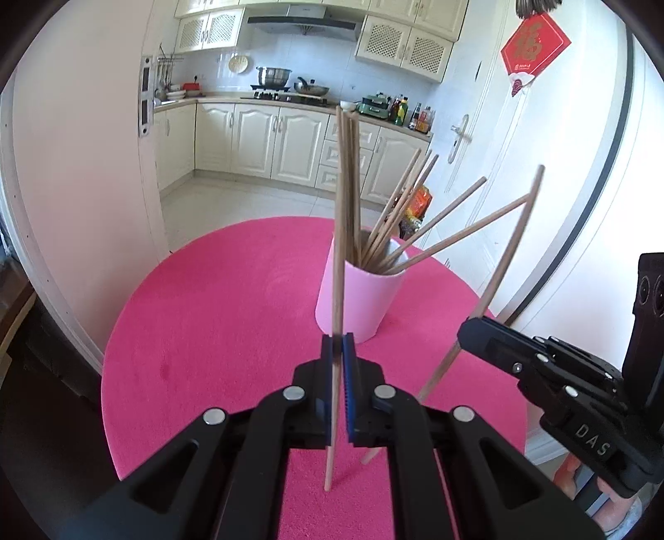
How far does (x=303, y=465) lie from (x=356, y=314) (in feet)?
0.527

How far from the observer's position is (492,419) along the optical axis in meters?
0.241

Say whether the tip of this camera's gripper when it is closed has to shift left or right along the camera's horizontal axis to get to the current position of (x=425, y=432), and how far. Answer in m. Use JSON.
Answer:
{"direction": "right", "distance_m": 0.027}

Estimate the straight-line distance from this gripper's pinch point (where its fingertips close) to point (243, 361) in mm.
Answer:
161

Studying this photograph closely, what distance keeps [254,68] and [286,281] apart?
2662 mm

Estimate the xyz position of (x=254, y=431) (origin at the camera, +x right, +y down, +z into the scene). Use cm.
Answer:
(-2.3, 4.4, 6.1)

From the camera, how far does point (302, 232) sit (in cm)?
44.8

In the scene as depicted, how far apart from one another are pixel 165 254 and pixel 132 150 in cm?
24.8

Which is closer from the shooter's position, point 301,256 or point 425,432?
point 425,432

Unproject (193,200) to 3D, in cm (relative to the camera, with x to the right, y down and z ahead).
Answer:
(-116.2, -63.9, 180.0)

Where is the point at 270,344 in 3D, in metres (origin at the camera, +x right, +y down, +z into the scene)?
(-0.072, 0.074, 0.273)

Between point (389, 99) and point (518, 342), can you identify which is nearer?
point (518, 342)

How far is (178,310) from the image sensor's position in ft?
0.889

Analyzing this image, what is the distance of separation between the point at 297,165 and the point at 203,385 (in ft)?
6.991

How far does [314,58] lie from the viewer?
1.728 meters

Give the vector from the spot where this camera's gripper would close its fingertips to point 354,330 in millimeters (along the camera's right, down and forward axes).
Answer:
(23, 24, 151)

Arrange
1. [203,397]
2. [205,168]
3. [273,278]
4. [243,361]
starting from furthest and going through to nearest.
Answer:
[205,168], [273,278], [243,361], [203,397]

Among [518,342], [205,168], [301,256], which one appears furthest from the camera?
[205,168]

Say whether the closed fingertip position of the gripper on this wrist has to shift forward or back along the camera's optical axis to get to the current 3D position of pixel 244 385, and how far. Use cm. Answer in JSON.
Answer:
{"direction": "forward", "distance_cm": 9.9}

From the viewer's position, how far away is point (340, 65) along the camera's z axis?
176.1 cm

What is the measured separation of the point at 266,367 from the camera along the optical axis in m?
0.250

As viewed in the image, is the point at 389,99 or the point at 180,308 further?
the point at 389,99

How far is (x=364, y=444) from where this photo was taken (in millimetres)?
69

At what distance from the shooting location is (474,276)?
0.674 meters

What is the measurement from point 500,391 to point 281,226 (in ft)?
1.467

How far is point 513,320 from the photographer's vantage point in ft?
1.679

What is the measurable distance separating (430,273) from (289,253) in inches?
9.79
